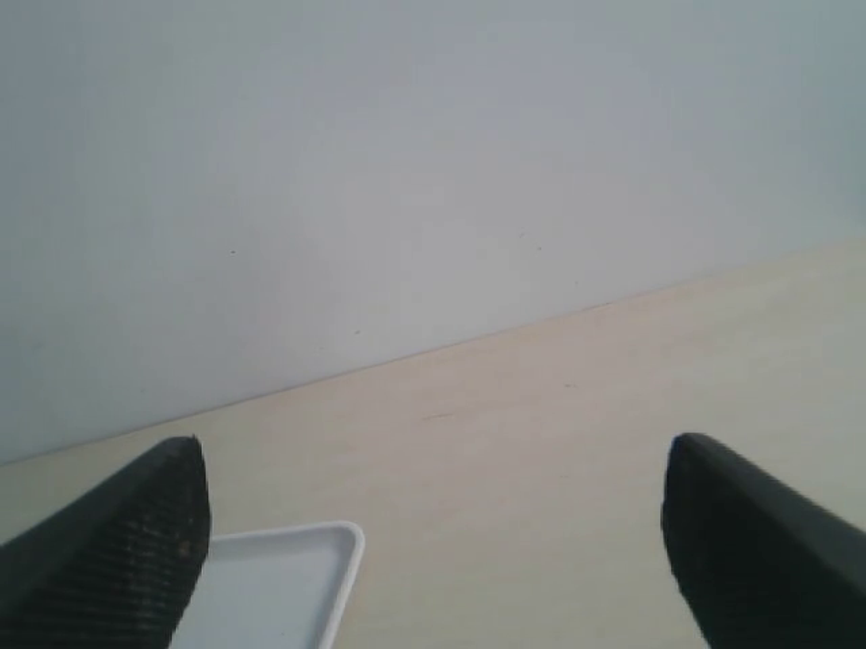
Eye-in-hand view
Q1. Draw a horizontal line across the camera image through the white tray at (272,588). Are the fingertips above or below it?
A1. above

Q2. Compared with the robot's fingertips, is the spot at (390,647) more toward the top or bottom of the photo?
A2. bottom

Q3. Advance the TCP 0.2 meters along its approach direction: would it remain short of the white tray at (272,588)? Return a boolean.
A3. true

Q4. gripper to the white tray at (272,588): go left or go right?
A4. left

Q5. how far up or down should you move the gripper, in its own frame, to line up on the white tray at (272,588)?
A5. down by 0.266 meters

